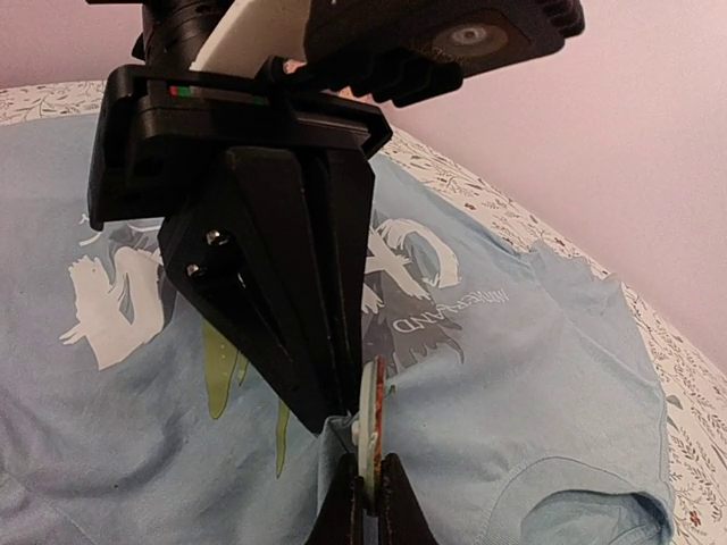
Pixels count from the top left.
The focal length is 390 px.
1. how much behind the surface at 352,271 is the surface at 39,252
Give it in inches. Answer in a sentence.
Relative to the camera, the surface at 39,252 is deeper than the surface at 352,271 by 2.9 inches.
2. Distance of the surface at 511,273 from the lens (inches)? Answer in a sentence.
The camera sees the surface at 511,273 at a depth of 14.0 inches.
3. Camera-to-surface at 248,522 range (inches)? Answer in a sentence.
From the lens, the surface at 248,522 is about 4.7 inches away.
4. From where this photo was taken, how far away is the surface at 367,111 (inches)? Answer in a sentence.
From the viewpoint of this photo, the surface at 367,111 is 5.3 inches away.
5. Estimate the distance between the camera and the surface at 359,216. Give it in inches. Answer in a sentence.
The distance from the camera to the surface at 359,216 is 4.4 inches.
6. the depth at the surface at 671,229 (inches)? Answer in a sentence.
Measured from the camera, the surface at 671,229 is 16.5 inches away.
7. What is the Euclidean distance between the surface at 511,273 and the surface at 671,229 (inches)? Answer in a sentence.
The direct distance between the surface at 511,273 and the surface at 671,229 works out to 11.7 inches.
